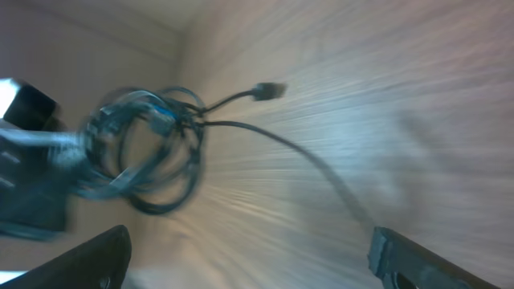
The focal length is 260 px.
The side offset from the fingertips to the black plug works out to 0.7 in to the right.
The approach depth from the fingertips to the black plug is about 12.6 in.
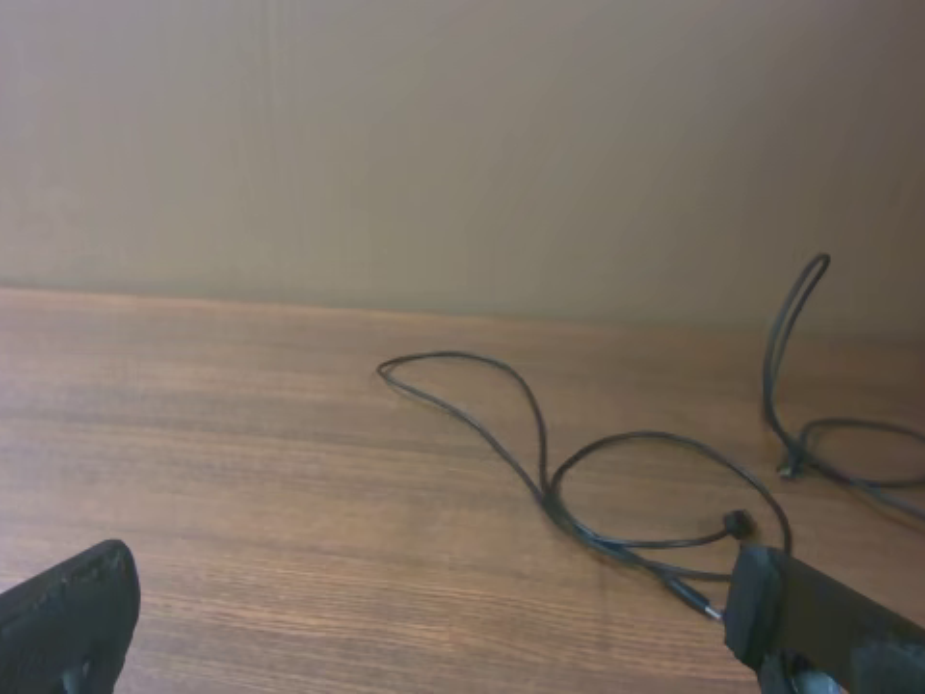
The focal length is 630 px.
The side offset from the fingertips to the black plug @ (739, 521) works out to 6.7 in to the right.
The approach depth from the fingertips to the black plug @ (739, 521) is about 8.5 in.
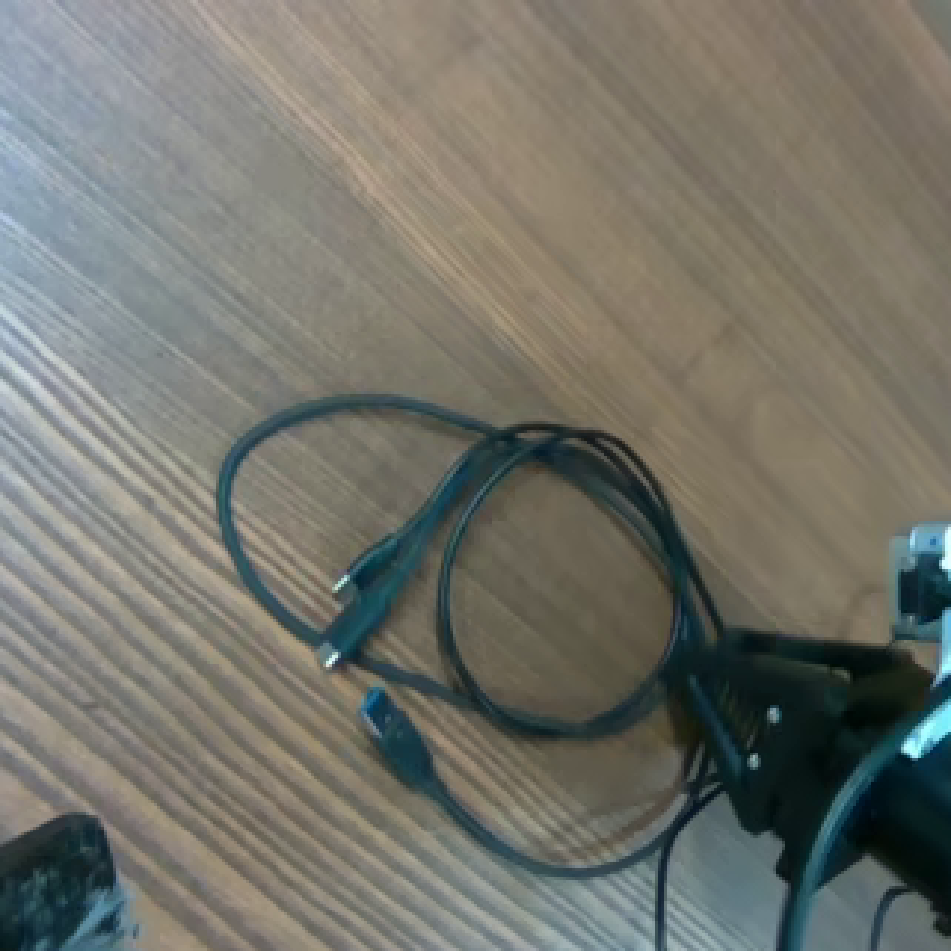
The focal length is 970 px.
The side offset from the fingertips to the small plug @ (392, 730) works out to 2.7 in to the left.
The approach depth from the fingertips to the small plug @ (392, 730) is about 8.0 in.
